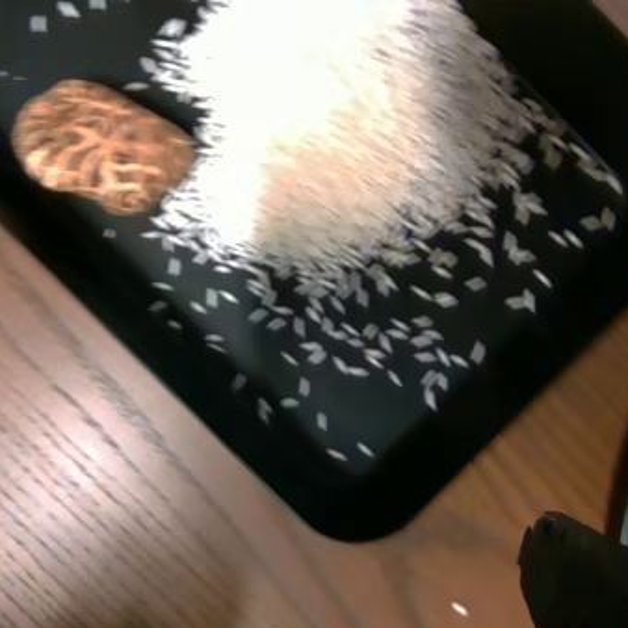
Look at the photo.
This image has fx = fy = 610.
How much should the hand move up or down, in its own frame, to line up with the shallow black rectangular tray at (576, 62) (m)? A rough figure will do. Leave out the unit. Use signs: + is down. -0.07
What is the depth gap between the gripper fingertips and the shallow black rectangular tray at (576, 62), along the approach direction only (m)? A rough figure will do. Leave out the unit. 0.16
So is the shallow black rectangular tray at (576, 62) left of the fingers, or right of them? right
